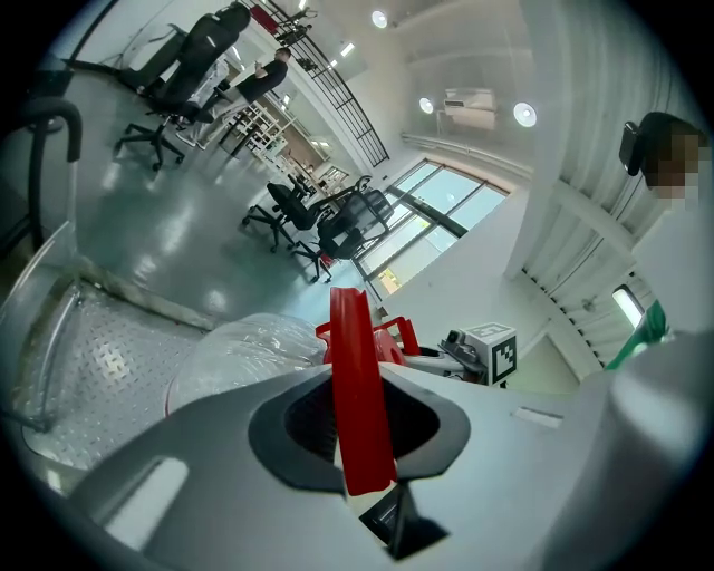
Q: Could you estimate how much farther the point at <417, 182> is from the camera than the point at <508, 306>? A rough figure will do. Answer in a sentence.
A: The depth of the point at <417, 182> exceeds that of the point at <508, 306> by 9 feet.
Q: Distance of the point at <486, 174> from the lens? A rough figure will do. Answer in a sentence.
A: Seen from the camera, the point at <486, 174> lies at a depth of 11 feet.
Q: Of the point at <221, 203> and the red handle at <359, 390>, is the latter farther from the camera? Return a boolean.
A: False
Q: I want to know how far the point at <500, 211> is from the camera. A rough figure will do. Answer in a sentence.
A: The photo places the point at <500, 211> at a depth of 9 feet.
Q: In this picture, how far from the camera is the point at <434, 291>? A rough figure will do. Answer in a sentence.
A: Relative to the camera, the point at <434, 291> sits at a depth of 10 feet.
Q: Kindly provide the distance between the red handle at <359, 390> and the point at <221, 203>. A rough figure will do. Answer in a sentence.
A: The Euclidean distance from the red handle at <359, 390> to the point at <221, 203> measures 6 feet.
